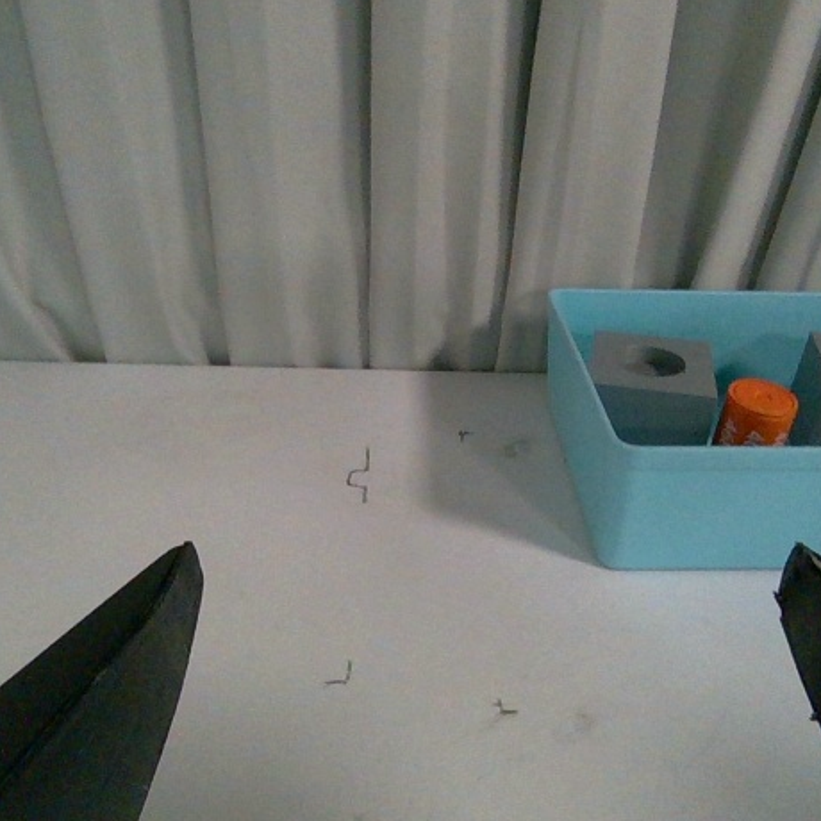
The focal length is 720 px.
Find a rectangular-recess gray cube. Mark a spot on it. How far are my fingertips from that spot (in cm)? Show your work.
Where the fingertips would meet: pixel (474, 553), depth ≈ 10.2 cm
Rectangular-recess gray cube: pixel (655, 384), depth ≈ 49.8 cm
Ahead = object depth - fingertip depth = 49.8 - 10.2 = 39.6 cm
Right of the fingertips ≈ 16.2 cm
Down from the fingertips ≈ -3.4 cm
Total distance = √(ahead² + right² + down²) = √(39.6² + 16.2² + (-3.4)²) = 42.9 cm
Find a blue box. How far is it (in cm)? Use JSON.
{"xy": [664, 507], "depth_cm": 42.6}
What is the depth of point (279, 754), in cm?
35.2
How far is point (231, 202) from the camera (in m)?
0.580
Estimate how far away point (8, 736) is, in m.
0.065
